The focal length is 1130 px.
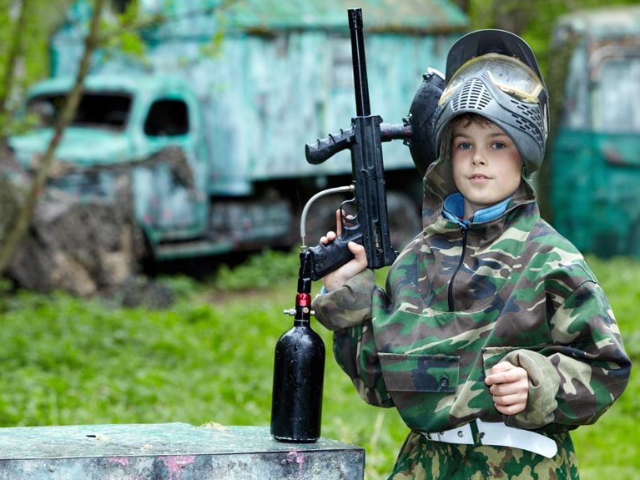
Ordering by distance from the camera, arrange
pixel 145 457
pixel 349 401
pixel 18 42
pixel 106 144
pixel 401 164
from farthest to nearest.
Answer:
1. pixel 401 164
2. pixel 106 144
3. pixel 18 42
4. pixel 349 401
5. pixel 145 457

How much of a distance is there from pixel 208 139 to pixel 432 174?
407 inches

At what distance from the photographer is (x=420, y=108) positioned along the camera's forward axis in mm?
3046

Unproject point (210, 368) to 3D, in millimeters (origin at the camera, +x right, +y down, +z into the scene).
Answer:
(-782, 919, 8052)

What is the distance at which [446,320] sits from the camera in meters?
2.80

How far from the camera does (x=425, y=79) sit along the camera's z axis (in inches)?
123

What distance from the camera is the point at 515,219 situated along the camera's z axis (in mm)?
2859

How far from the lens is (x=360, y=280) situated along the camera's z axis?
2.96 m

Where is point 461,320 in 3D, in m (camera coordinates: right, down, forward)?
(0.35, 0.20, 2.79)

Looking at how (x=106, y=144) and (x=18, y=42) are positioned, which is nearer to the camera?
(x=18, y=42)

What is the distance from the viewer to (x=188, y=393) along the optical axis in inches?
281

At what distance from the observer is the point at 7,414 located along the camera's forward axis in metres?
6.17

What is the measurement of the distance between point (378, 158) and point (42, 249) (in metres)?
8.40

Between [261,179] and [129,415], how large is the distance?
7.23 metres

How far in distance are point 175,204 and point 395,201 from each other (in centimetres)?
332

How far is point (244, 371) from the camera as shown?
792 cm

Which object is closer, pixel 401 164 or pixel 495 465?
pixel 495 465

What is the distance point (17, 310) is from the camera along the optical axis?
10272 mm

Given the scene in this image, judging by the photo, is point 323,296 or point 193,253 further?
point 193,253

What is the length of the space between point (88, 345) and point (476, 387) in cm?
620

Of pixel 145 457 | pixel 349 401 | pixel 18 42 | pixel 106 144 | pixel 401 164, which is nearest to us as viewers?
pixel 145 457

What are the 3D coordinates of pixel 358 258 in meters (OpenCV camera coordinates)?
(0.10, 0.05, 2.98)

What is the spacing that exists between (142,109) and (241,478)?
32.4ft
